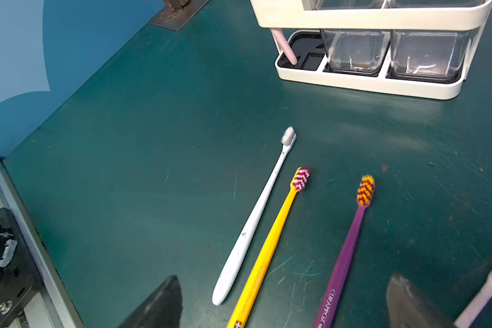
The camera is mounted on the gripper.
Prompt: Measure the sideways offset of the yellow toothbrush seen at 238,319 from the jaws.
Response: 1.4 in left

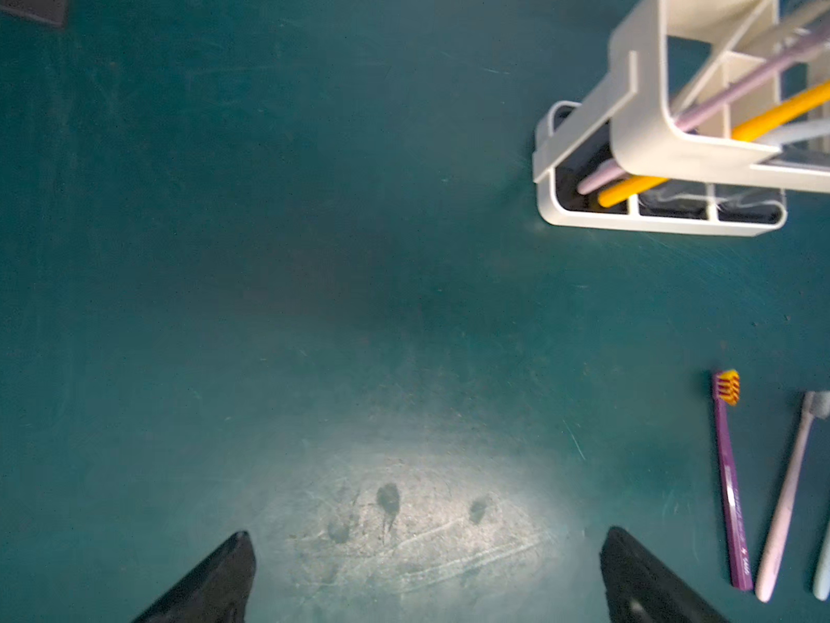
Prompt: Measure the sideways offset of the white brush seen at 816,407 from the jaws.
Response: 13.9 in right

